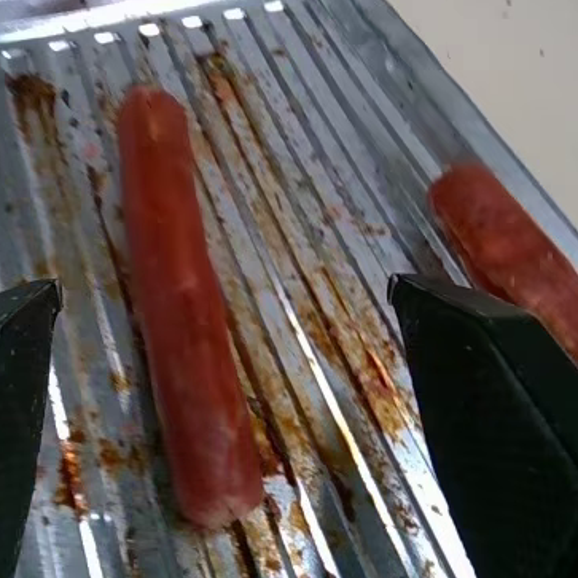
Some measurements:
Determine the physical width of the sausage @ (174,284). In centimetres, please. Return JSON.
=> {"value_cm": 1.7}
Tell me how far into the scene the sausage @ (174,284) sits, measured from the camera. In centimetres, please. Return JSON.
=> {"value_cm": 12.0}
